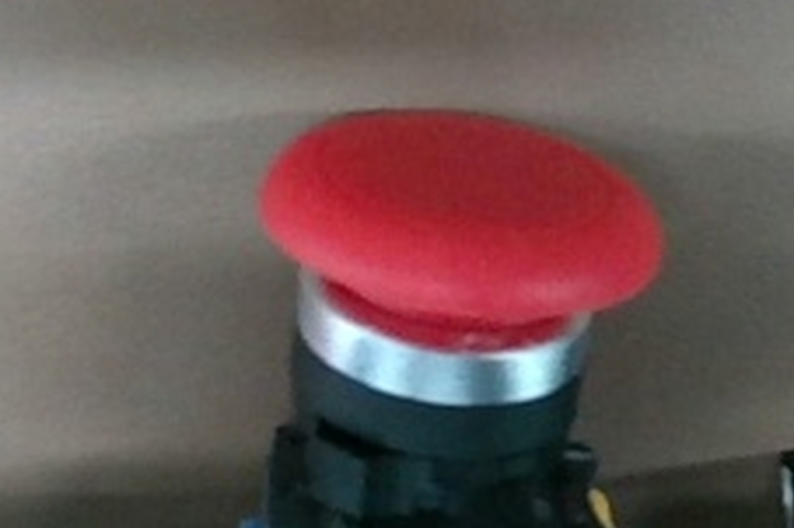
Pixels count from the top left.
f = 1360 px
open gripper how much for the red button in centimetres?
3.7 cm

